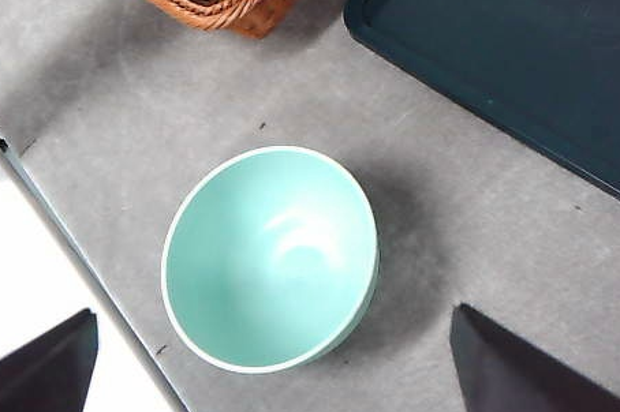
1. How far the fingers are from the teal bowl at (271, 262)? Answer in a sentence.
The teal bowl lies roughly 9.7 inches from the fingertips.
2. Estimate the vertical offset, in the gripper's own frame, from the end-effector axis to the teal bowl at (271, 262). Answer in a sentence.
For the arm to point straight at the teal bowl at (271, 262), its up/down shift in the gripper's own frame is 4.3 inches down.
